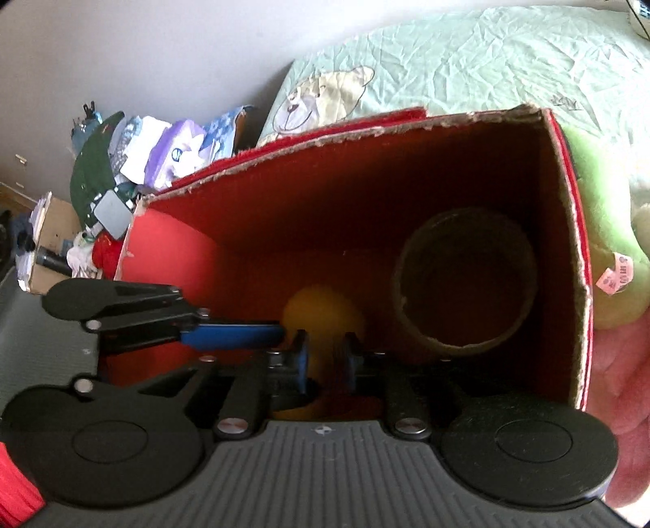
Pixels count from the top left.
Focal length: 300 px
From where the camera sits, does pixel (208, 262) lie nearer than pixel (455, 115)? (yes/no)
no
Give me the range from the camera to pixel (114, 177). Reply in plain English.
Its depth is about 49.1 centimetres.
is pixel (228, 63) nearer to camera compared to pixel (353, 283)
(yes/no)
no
